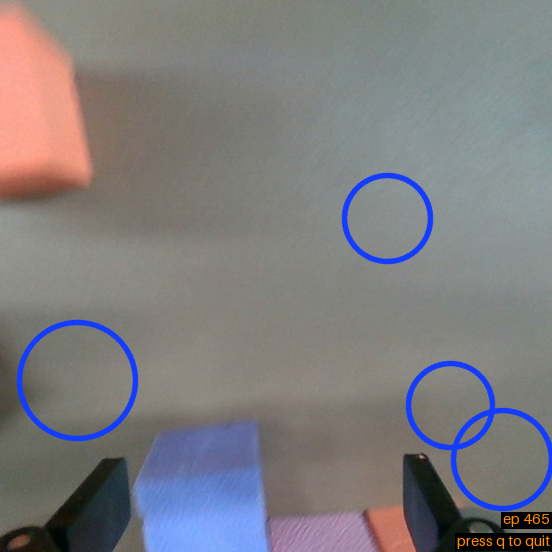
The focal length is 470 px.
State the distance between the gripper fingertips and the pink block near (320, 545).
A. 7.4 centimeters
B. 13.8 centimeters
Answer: B.
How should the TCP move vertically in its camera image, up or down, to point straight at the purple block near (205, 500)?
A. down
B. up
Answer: A.
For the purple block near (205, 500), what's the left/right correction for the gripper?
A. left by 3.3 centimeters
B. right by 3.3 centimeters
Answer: A.
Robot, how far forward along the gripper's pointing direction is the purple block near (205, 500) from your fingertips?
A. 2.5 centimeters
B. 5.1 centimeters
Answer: B.
